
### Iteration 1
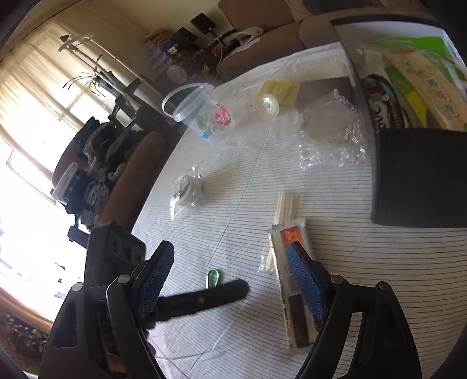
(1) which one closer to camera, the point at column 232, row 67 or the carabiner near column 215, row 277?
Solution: That's the carabiner near column 215, row 277.
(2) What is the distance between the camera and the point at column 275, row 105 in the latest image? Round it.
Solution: About 30 cm from the camera.

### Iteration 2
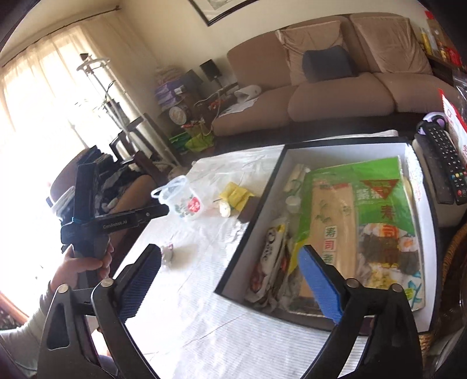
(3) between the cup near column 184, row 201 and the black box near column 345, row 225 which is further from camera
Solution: The cup is the farther one.
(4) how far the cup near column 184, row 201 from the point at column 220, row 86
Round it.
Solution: Close to 166 cm.

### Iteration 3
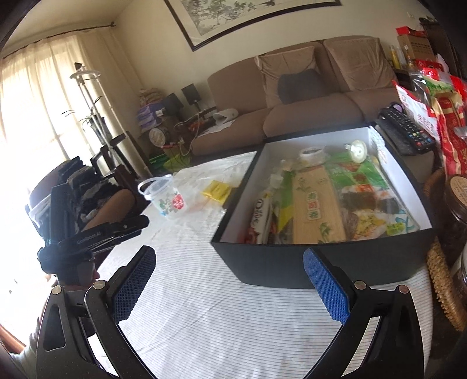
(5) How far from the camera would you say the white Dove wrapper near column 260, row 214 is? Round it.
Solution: Maybe 29 cm.

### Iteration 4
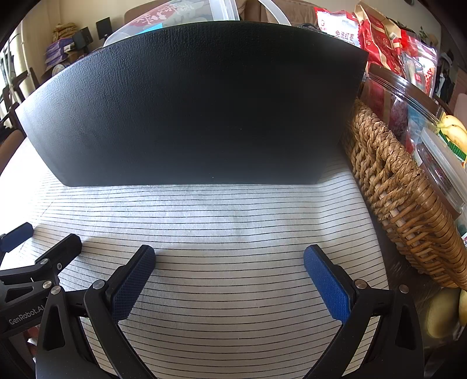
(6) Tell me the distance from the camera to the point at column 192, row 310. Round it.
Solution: The point at column 192, row 310 sits about 9 cm away.
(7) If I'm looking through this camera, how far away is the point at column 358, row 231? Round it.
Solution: I'd say 11 cm.
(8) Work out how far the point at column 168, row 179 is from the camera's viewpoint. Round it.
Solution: It's 14 cm away.
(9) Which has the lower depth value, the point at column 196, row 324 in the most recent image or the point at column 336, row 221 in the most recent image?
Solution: The point at column 196, row 324 in the most recent image sits closer.
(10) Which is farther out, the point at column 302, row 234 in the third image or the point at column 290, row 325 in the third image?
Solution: The point at column 302, row 234 in the third image is deeper.
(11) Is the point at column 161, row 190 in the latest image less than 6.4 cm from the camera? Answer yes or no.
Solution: No
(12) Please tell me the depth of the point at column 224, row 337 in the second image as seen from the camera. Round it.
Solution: That's 25 cm.
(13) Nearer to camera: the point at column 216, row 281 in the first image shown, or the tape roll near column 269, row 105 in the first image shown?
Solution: Looks like the point at column 216, row 281 in the first image shown.
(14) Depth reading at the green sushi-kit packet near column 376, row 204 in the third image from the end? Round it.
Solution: It's roughly 22 cm from the lens.
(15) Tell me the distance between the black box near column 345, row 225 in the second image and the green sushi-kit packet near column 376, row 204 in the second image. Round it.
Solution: Somewhere around 7 cm.
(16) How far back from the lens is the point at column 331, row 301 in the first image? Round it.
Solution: 6 cm, roughly.
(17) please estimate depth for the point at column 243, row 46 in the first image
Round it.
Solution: I'd say 94 cm.
